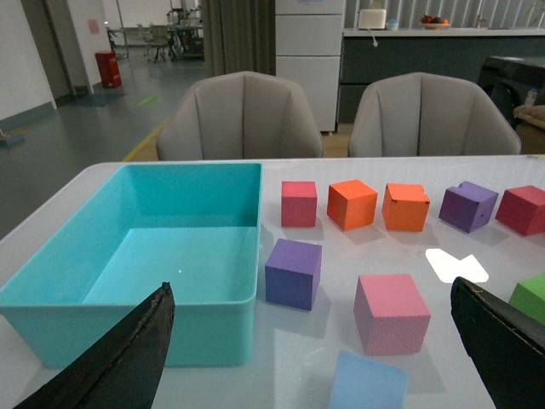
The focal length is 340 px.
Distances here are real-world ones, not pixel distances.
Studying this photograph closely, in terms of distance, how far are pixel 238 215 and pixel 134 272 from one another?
0.201 metres

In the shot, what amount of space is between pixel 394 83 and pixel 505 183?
450 mm

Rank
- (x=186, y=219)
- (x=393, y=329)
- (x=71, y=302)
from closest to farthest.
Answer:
(x=393, y=329) < (x=71, y=302) < (x=186, y=219)

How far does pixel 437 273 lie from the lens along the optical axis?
0.484 meters

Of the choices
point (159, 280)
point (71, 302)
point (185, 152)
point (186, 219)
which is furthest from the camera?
point (185, 152)

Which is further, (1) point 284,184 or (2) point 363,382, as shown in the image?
(1) point 284,184

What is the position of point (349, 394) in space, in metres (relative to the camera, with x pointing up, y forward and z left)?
(-0.147, 0.268, -0.061)

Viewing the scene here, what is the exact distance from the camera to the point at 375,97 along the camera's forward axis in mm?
1001

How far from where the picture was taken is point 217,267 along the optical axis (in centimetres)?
49.9

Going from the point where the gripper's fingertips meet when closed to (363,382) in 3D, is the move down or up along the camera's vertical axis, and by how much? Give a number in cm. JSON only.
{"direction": "down", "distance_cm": 12.0}

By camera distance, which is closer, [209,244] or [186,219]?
[209,244]

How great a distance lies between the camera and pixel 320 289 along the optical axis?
458mm

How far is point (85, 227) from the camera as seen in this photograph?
1.472 ft

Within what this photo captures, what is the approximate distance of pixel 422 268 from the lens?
494 millimetres

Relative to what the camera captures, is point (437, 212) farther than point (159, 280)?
Yes

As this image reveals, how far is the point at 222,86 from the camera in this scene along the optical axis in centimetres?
101.4

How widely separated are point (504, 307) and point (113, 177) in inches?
21.55

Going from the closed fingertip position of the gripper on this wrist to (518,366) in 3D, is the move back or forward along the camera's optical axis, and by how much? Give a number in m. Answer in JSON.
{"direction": "back", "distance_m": 0.027}

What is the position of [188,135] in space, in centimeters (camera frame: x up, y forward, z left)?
(22.0, 100.1, 24.7)

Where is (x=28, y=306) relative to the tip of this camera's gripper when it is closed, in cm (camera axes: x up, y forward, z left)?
(-6.3, 19.4, 22.3)

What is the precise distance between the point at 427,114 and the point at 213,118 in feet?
2.143

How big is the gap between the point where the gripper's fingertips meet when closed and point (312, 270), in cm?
29.8

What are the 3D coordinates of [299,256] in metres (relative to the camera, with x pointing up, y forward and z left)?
(-0.056, 0.414, -0.033)

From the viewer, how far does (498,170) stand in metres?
0.792

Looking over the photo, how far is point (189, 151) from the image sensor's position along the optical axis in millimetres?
1008

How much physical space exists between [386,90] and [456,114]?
0.731 feet

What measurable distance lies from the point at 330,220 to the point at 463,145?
656mm
